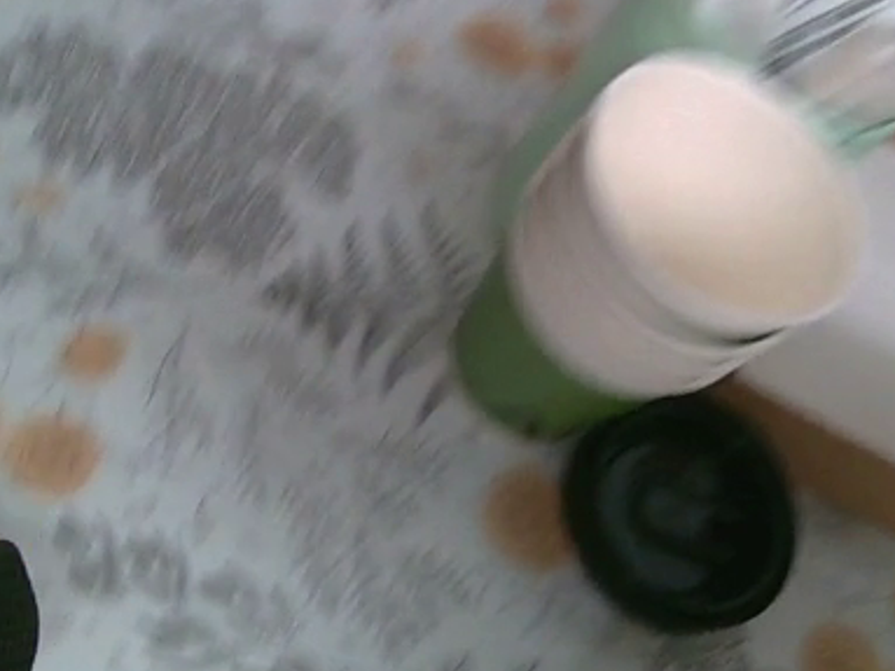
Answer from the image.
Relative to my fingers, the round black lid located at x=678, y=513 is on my right.
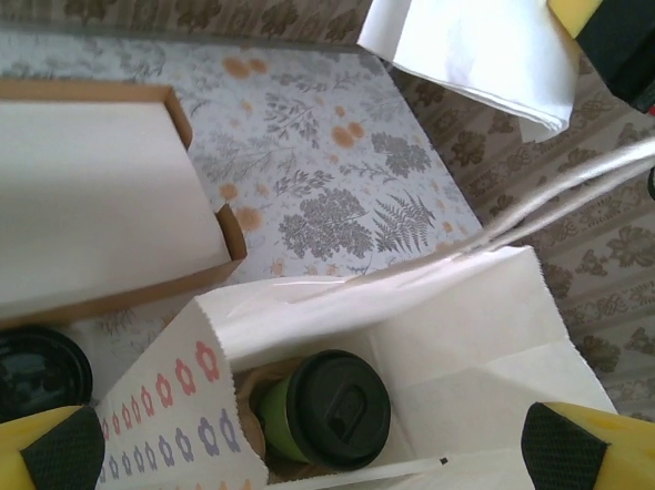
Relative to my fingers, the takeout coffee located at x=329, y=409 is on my right.
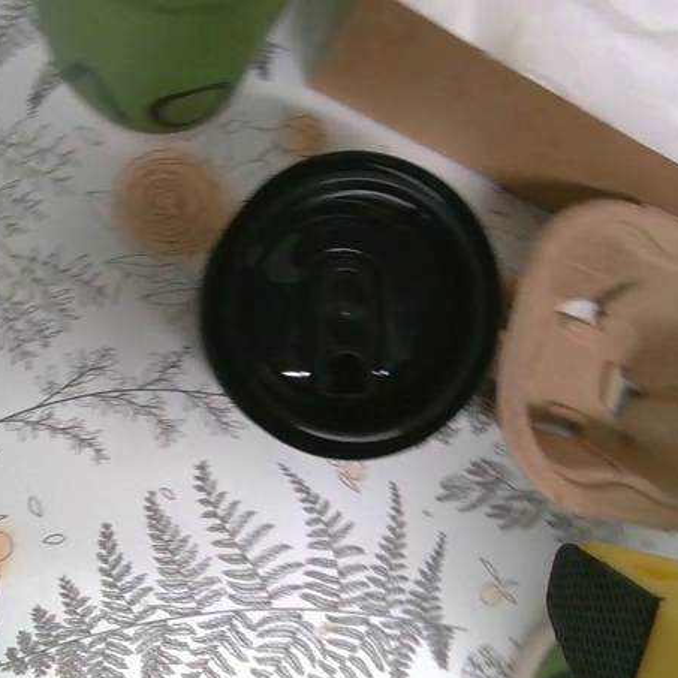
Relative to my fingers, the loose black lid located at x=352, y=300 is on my right.
